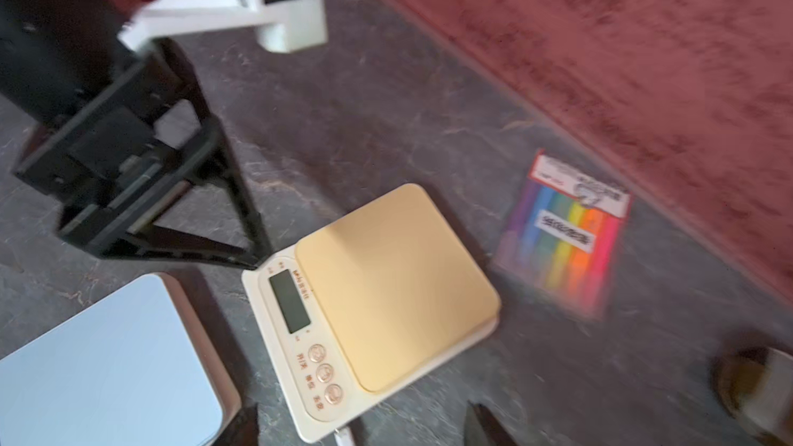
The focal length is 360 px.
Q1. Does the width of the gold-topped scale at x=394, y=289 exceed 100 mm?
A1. Yes.

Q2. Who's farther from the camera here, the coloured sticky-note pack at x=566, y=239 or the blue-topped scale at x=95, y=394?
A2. coloured sticky-note pack

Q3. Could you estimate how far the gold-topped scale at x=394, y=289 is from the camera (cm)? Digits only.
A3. 28.2

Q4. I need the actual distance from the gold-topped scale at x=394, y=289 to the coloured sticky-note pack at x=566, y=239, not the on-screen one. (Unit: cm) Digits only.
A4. 16.7

